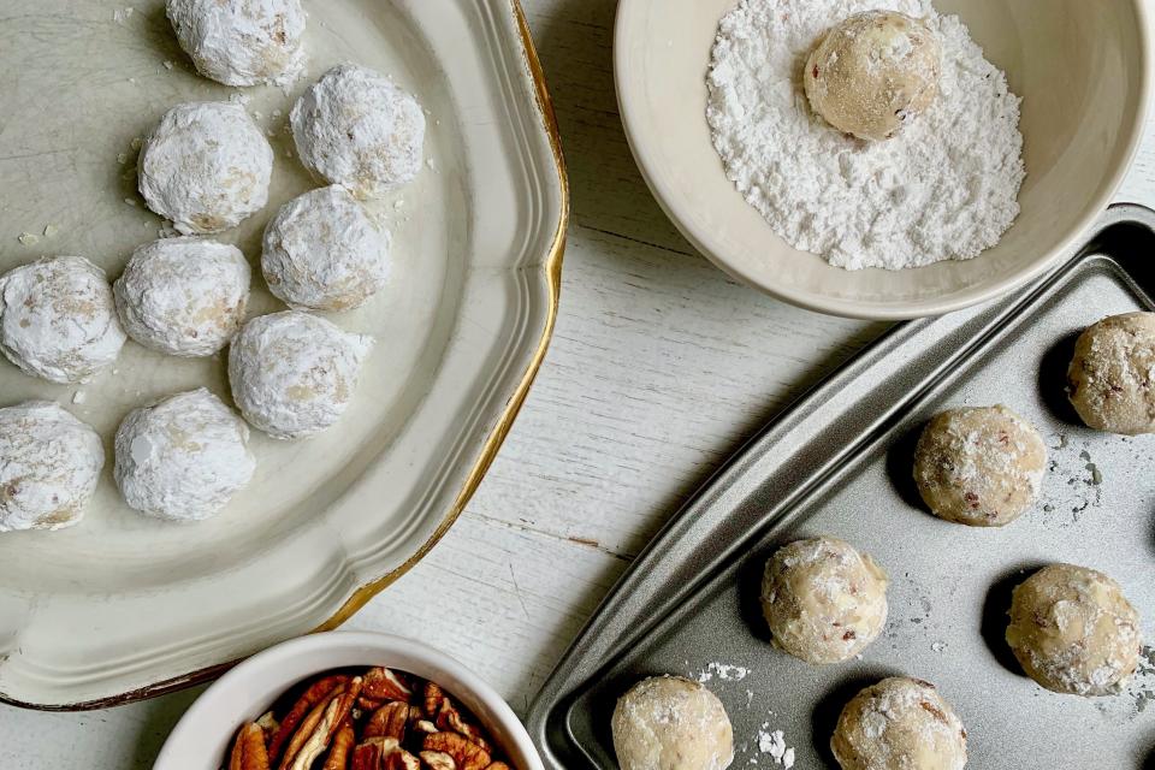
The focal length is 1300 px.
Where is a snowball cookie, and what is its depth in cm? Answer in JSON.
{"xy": [294, 372], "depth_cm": 31.2}
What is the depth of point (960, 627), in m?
0.35
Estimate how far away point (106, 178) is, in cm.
33.3
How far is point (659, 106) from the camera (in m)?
0.32
